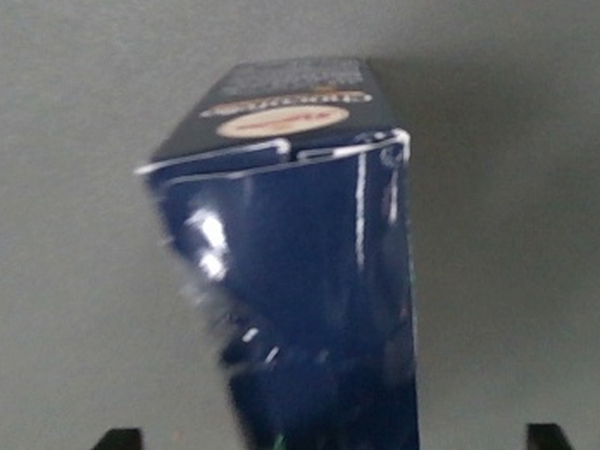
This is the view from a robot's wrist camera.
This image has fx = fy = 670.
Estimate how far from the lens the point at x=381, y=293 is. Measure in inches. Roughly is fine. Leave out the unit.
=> 4
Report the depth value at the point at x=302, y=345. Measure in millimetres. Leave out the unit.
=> 107
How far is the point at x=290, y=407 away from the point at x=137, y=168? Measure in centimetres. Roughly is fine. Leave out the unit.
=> 13
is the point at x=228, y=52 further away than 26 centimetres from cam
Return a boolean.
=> false
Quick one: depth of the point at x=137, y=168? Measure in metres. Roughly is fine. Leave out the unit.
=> 0.22
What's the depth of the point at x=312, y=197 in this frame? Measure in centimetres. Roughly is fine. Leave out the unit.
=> 10
